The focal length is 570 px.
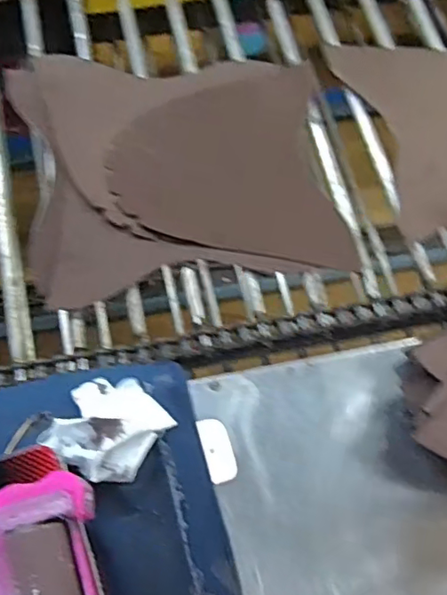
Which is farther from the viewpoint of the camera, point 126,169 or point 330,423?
point 126,169

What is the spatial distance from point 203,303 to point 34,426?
0.644ft

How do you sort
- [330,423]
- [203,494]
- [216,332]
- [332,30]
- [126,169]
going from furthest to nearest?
1. [332,30]
2. [126,169]
3. [216,332]
4. [330,423]
5. [203,494]

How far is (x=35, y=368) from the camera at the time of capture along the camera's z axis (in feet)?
1.637

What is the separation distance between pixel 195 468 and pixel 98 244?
0.235m

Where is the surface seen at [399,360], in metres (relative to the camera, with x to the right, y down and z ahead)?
(0.151, 0.061, 0.509)

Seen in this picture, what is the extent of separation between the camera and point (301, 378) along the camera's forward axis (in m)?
0.502

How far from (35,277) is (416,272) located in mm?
367

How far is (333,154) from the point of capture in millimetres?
657

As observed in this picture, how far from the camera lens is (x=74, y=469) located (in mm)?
407

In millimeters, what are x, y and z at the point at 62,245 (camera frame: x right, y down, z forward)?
(-157, -45, 545)

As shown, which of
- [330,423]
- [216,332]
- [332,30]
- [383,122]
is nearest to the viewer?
[330,423]

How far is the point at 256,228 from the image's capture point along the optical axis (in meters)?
0.609

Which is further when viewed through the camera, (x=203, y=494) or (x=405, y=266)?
(x=405, y=266)

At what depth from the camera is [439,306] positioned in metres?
0.571

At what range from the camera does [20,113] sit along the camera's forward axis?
0.614 metres

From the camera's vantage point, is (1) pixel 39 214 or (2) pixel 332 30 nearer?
(1) pixel 39 214

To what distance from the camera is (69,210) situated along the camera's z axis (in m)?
0.564

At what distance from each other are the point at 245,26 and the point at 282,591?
63.1cm

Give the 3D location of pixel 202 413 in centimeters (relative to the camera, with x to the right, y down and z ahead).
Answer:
(-2.0, 10.3, 47.6)

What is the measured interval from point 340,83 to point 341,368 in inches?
13.95

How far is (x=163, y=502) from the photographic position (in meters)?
0.430

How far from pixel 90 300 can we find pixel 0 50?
0.344 m
